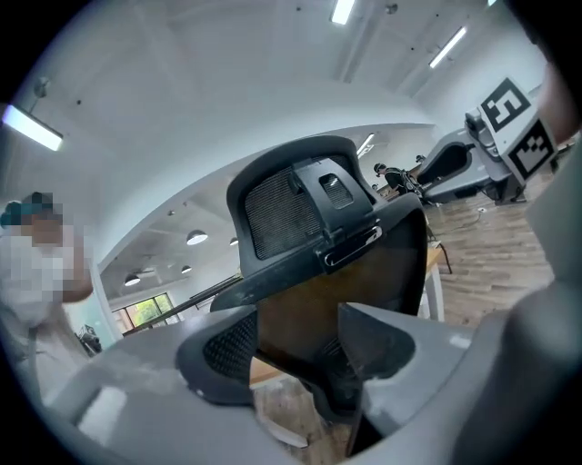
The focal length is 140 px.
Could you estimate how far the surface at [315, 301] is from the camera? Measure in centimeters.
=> About 22.9 centimeters
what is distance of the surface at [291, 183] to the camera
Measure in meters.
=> About 0.206 meters
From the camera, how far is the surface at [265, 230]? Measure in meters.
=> About 0.237 meters
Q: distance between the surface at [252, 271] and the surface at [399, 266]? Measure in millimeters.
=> About 310 millimeters
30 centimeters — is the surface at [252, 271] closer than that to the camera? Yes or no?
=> Yes
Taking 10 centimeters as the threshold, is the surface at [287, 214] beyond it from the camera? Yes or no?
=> Yes
